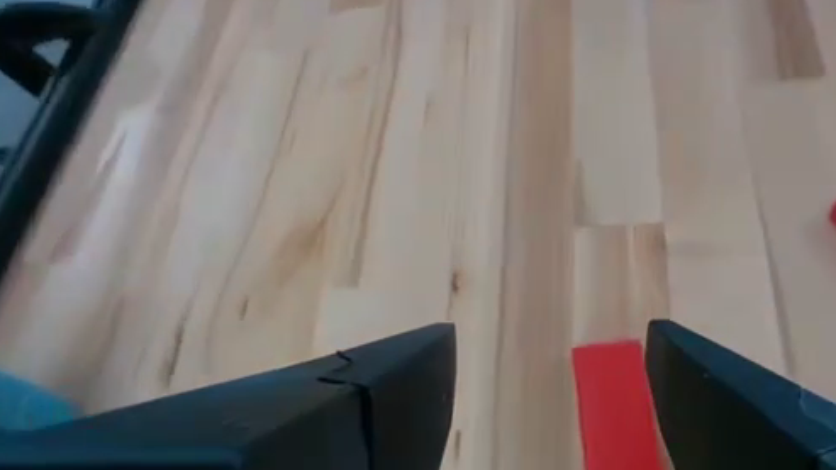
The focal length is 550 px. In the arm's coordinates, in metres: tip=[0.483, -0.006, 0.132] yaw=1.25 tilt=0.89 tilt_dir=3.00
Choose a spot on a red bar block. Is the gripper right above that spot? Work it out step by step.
Red bar block: at (618, 433)
Spot straight below the gripper: (592, 454)
Gap right in the image ≈ 0.010 m
Gap up in the image ≈ 0.008 m
Image right, in the arm's axes = (cos(yaw), sin(yaw)) = (cos(1.25), sin(1.25)) = (0.315, 0.949)
Image up, in the arm's axes = (-sin(yaw), cos(yaw)) = (-0.949, 0.315)
Move = gap right × image right + gap up × image up = 0.010 × (0.315, 0.949) + 0.008 × (-0.949, 0.315) = (-0.004, 0.012) m
Target = tip + move = (0.483, -0.006) + (-0.004, 0.012) = (0.479, 0.006) m
Length of the move = √((-0.004)² + 0.012²) = 0.013 m
Lined up (within 0.02 m)? 0.013 < 0.02, so yes
